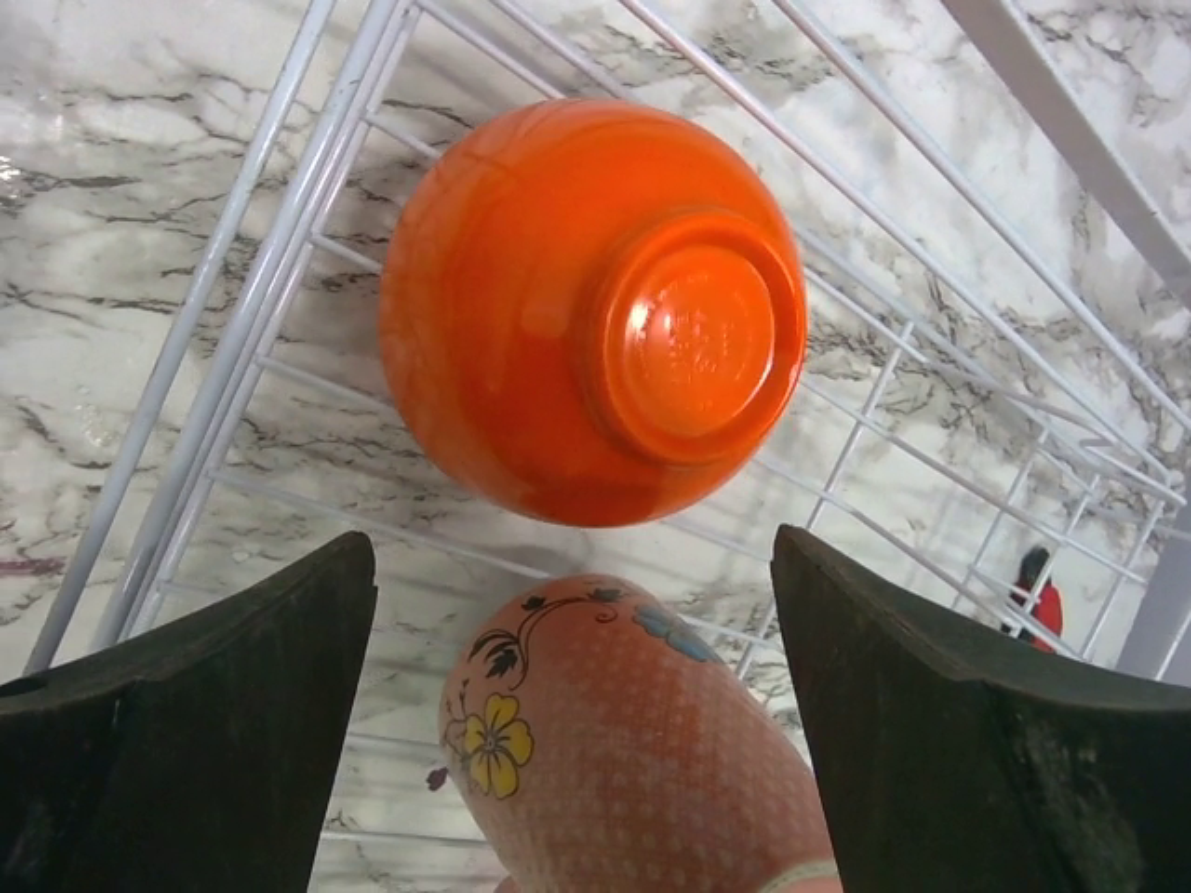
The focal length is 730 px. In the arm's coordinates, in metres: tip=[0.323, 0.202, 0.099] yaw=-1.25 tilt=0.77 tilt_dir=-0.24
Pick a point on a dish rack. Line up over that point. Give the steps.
Dish rack: pixel (291, 451)
Where the gripper would land: (453, 456)
Gap right in the picture ≈ -0.046 m
Gap up in the picture ≈ 0.008 m
Picture right, in the arm's axes = (cos(yaw), sin(yaw)) = (cos(-1.25), sin(-1.25)) = (0.315, -0.949)
Picture up, in the arm's axes = (-sin(yaw), cos(yaw)) = (0.949, 0.315)
Move = gap right × picture right + gap up × picture up = -0.046 × (0.315, -0.949) + 0.008 × (0.949, 0.315) = (-0.007, 0.046) m
Goal = tip + move = (0.323, 0.202) + (-0.007, 0.046) = (0.316, 0.248) m
Distance to move = √((-0.007)² + 0.046²) = 0.047 m
Already lined up (within 0.02 m)? 0.047 ≥ 0.02, so no
